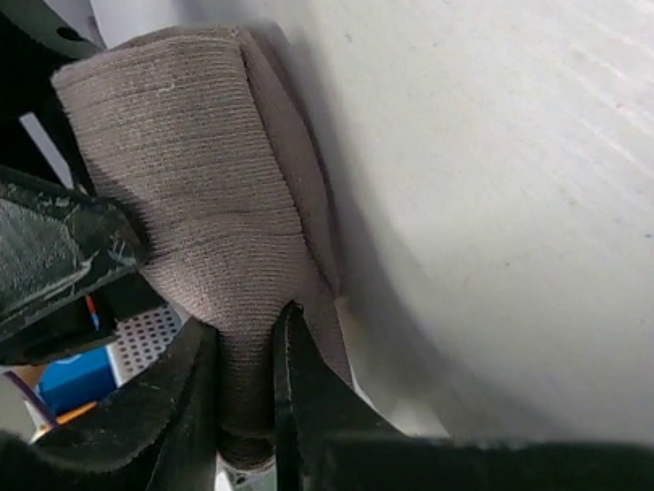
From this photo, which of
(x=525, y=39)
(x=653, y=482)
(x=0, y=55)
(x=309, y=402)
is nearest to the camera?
(x=653, y=482)

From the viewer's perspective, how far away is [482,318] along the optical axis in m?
0.097

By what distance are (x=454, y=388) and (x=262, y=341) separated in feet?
0.126

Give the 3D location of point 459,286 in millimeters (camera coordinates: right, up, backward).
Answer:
(20, -6, -99)

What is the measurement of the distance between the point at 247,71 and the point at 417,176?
0.049m

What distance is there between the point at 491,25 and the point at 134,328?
43.0 cm

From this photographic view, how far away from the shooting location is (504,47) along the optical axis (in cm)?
6.9

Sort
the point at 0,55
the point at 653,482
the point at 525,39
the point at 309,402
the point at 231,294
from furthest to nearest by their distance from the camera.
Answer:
the point at 0,55 > the point at 231,294 > the point at 309,402 > the point at 525,39 > the point at 653,482

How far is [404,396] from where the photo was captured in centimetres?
14.3

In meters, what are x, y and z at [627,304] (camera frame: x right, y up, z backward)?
(0.031, -0.006, -0.067)

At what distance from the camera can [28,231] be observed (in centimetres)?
12.9

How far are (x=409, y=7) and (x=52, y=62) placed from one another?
14.2cm

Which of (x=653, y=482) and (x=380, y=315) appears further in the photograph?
(x=380, y=315)

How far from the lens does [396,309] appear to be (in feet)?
0.419

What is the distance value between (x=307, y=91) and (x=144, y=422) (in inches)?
2.93

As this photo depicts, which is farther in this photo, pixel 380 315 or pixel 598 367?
pixel 380 315

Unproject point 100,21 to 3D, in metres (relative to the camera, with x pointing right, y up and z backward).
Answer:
(-0.188, 0.186, -0.510)

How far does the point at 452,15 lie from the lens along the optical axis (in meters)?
0.075

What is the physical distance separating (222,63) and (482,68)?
0.066 metres

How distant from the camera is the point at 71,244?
12.6 cm

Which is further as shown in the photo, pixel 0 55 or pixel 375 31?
pixel 0 55

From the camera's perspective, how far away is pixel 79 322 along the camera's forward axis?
0.414 meters

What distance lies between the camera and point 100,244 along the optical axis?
12.4cm
